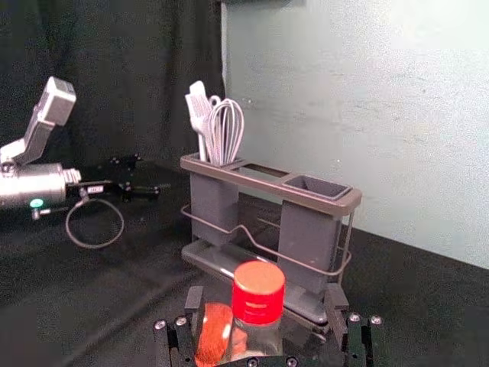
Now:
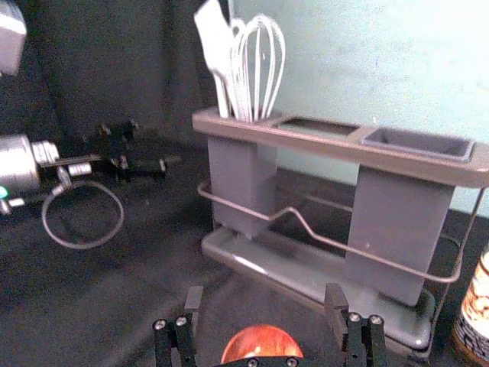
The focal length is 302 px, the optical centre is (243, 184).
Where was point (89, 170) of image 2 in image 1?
[101, 190]
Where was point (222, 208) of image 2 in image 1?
[198, 224]
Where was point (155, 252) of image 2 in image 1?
[146, 256]
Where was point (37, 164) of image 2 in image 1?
[66, 184]
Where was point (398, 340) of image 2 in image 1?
[307, 318]
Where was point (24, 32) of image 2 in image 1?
[74, 100]
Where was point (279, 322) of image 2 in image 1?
[231, 306]
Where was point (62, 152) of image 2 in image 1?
[83, 176]
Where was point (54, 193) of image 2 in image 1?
[76, 206]
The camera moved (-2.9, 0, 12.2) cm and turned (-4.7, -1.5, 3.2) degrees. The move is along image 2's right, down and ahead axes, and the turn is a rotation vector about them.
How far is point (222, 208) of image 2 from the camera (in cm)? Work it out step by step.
Same point in image 1: (198, 224)
Lens distortion: small
With the camera's turn undone = (198, 224) rotated by (4.7, 1.5, -3.2) degrees = (208, 201)
Shift in x = 208 - 222 = -14 px
Pixels from centre = 208 - 243 = -35 px
Depth = (focal length * move right - pixels from centre * move ahead) / shift = (302 * (-2.9) - (-35) * 12.2) / (-14) = (-875.8 - (-427)) / (-14) = -448.8 / (-14) = 32.1 cm
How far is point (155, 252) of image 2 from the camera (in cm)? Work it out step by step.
Same point in image 1: (146, 256)
Lens distortion: small
With the camera's turn undone = (146, 256) rotated by (4.7, 1.5, -3.2) degrees = (160, 235)
Shift in y = 235 - 252 = -17 px
Pixels from centre = 235 - 184 = 51 px
Depth = (focal length * move down - pixels from centre * move ahead) / shift = (302 * 0 - 51 * 12.2) / (-17) = (0 - 622.2) / (-17) = -622.2 / (-17) = 36.6 cm
